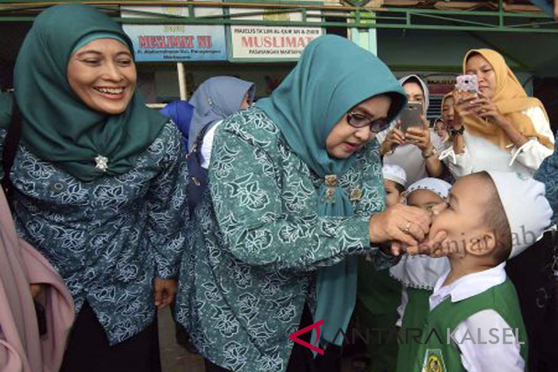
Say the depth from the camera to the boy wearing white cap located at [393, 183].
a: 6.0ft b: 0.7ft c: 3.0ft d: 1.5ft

a: 6.0ft

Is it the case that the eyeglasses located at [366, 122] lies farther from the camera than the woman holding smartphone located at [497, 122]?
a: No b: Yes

a: No

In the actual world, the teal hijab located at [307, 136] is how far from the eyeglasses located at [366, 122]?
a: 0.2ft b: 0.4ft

b: 0.4ft

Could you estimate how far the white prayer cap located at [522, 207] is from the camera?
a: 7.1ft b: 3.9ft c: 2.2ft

b: 3.9ft

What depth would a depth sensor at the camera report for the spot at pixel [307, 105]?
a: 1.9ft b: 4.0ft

b: 4.0ft

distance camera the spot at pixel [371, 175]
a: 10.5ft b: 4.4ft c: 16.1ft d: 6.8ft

b: 4.4ft

